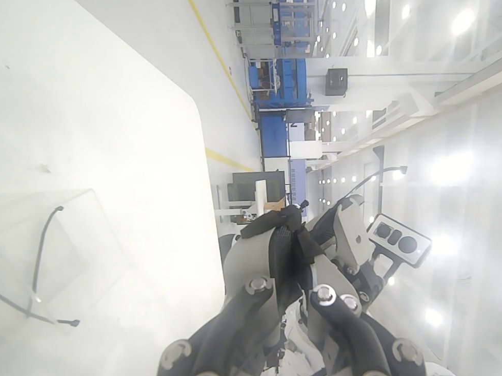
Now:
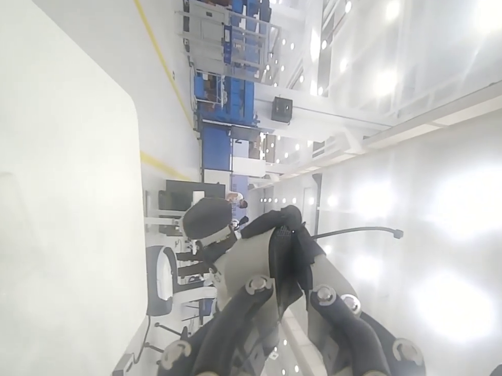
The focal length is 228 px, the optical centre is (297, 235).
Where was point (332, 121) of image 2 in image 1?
[394, 83]
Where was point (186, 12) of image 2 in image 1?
[236, 2]
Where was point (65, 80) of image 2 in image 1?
[133, 90]
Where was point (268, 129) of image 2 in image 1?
[323, 106]
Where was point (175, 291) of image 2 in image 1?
hidden
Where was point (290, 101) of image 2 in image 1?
[345, 70]
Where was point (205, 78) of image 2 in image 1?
[258, 66]
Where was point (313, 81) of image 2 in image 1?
[370, 40]
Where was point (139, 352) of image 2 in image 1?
hidden
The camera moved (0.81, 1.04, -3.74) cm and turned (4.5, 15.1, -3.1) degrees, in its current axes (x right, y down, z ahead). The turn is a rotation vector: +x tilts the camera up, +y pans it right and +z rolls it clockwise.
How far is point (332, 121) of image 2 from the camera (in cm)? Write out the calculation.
Match in image 1: (394, 83)
Lens distortion: small
Without the rotation = (394, 83) rotated by (-4.5, -15.1, 3.1) degrees = (333, 121)
Shift in x = 333 − 332 = 1 px, too small to triangulate
Depth by eye ≈ 544.3 cm
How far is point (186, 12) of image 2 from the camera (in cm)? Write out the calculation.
Match in image 1: (236, 2)
Lens distortion: small
Without the rotation = (236, 2) rotated by (-4.5, -15.1, 3.1) degrees = (186, 11)
Shift in y = 11 − 12 = -1 px, too small to triangulate
Depth by eye ≈ 412.2 cm
